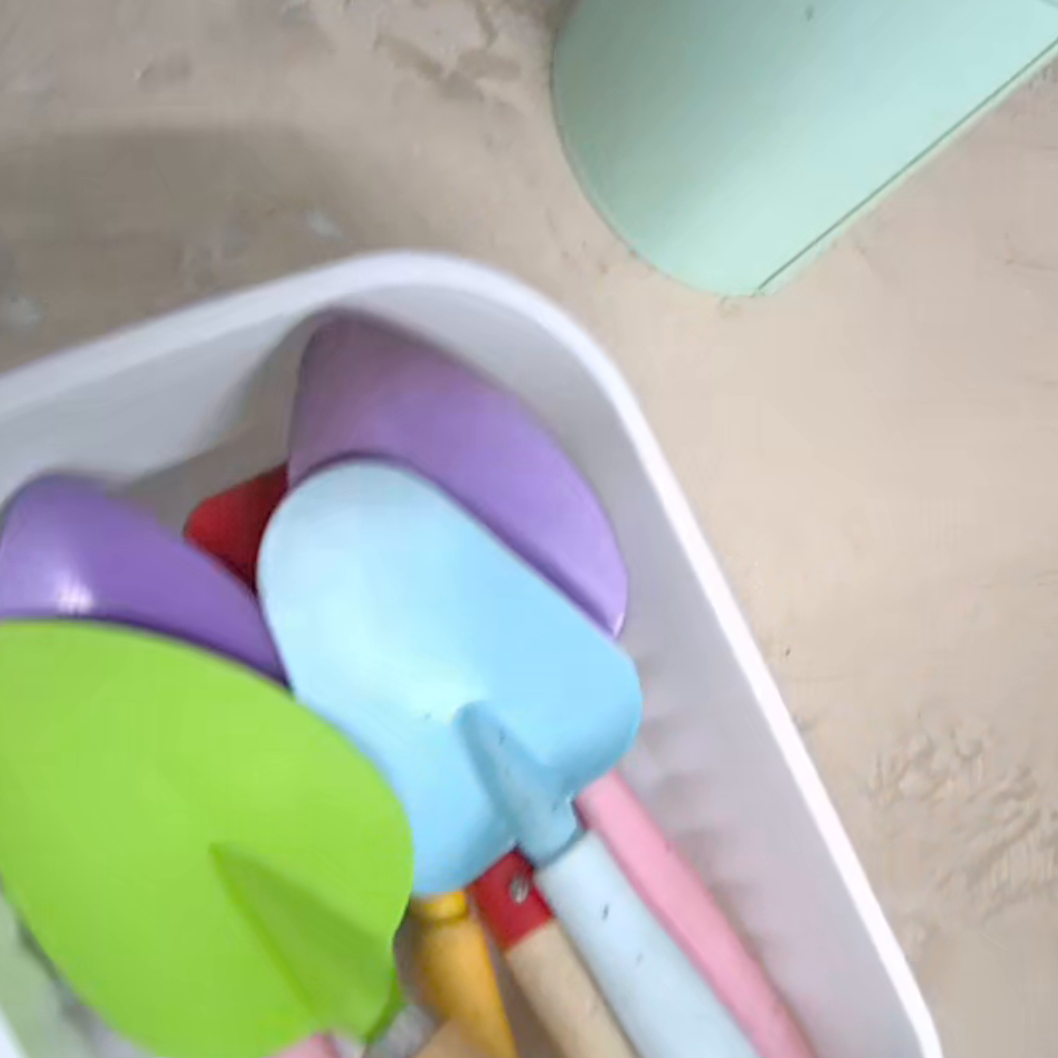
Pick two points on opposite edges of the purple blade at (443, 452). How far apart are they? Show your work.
Physical size ≈ 7.4 cm
Edge pixels: (298, 385), (613, 530)
Size in pixels = sqrt((613 - 298)^2 + (530 - 385)^2) = 347 px
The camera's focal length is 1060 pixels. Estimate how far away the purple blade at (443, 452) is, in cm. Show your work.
Depth = focal length * physical size / size in pixels = 1060 * 7.4 / 347 = 22.6 cm
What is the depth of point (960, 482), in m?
0.381
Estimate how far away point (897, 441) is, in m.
0.370
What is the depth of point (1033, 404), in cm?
40.4
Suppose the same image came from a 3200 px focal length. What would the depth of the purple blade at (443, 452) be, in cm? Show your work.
Depth = focal length * physical size / size in pixels = 3200 * 7.4 / 347 = 68.2 cm
